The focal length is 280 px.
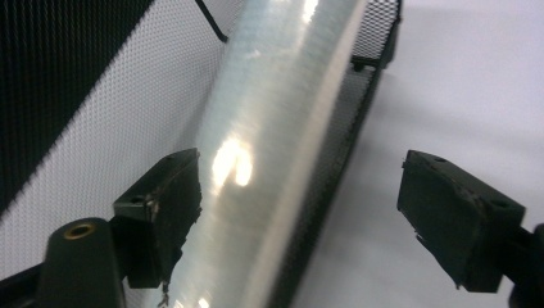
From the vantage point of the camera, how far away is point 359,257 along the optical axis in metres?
0.186

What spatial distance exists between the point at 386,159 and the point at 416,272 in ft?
0.252

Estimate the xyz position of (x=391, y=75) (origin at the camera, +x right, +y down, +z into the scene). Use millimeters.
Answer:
(99, -64, 228)

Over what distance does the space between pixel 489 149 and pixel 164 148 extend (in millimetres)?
262

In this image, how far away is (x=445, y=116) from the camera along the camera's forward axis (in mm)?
204

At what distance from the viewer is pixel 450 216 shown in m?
0.076

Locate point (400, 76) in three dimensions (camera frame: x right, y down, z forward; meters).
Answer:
(0.105, -0.063, 0.225)

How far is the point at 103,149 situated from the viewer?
23.3 centimetres

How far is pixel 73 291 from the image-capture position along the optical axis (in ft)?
0.159

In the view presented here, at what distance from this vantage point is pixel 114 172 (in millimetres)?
245

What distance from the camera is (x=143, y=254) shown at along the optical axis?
0.069m

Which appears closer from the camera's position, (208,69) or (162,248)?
(162,248)

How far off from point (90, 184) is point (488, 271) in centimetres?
26.5

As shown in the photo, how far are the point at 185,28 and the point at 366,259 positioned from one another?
0.242m

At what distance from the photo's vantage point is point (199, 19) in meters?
0.258

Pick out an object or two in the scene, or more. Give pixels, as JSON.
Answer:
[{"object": "shiny roll", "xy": [276, 148]}]

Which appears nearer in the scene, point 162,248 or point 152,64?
point 162,248
